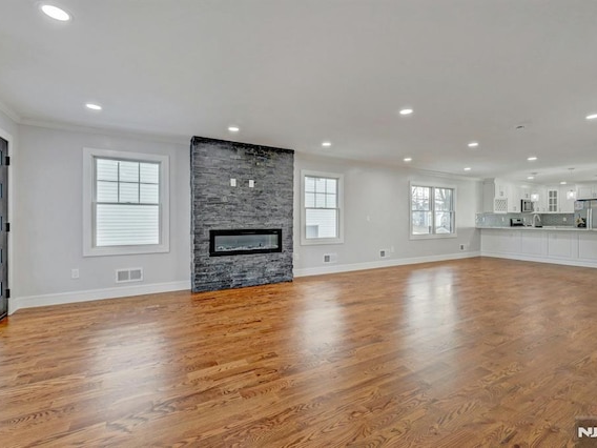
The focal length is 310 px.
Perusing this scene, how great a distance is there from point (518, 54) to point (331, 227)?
15.8 ft

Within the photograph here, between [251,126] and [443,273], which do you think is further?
[443,273]

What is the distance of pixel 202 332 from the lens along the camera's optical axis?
331cm

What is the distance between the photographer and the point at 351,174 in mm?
7166

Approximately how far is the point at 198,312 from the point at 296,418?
2521 mm

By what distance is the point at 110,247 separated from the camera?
4.81m

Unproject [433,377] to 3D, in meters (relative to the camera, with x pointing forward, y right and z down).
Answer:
(2.31, 1.02, 1.15)

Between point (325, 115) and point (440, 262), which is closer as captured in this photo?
point (325, 115)

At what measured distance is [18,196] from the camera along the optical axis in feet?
14.0

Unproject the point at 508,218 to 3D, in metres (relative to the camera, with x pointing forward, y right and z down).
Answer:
(10.22, 7.07, -0.20)

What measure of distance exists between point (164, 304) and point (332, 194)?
13.5 feet

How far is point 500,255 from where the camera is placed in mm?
9385

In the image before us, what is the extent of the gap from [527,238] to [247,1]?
9.92 metres

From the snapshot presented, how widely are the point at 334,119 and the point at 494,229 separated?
26.0 ft

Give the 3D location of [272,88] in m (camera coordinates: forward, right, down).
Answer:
(3.24, -0.26, -1.41)

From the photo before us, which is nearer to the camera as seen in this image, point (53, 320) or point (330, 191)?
point (53, 320)

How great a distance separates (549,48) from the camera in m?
2.37

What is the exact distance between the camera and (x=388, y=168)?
777 cm

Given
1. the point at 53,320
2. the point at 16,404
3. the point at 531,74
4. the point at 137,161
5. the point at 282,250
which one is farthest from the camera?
the point at 282,250

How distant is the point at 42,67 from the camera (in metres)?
2.83

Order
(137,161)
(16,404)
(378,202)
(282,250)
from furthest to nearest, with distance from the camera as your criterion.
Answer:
(378,202), (282,250), (137,161), (16,404)

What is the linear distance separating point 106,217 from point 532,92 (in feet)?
19.0

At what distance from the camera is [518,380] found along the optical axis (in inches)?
87.9
